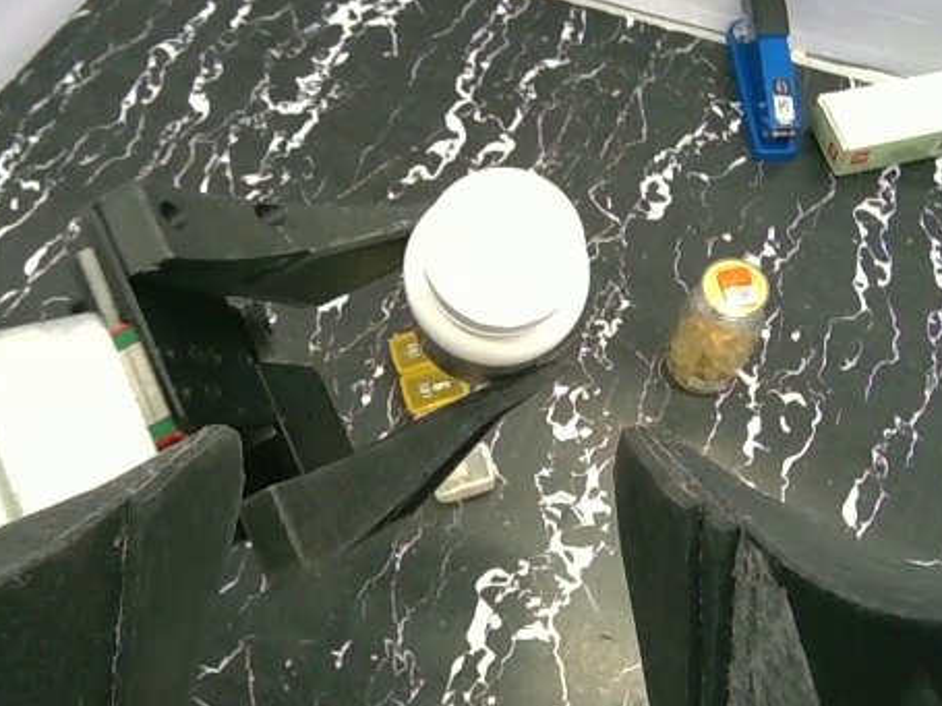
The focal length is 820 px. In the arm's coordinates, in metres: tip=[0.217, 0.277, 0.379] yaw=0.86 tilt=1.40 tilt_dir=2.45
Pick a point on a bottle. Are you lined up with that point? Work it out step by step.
Bottle: at (715, 336)
Going straight down, the gripper lands at: (508, 689)
Gap right in the image ≈ 0.133 m
Gap up in the image ≈ 0.184 m
Image right, in the arm's axes = (cos(yaw), sin(yaw)) = (cos(0.86), sin(0.86)) = (0.652, 0.758)
Image up, in the arm's axes = (-sin(yaw), cos(yaw)) = (-0.758, 0.652)
Move = gap right * image right + gap up * image up = 0.133 * (0.652, 0.758) + 0.184 * (-0.758, 0.652) = (-0.053, 0.221) m
New position = tip + move = (0.217, 0.277) + (-0.053, 0.221) = (0.164, 0.498) m
Length of the move = sqrt((-0.053)^2 + 0.221^2) = 0.227 m
Lined up (within 0.02 m)? 0.227 >= 0.02, so no
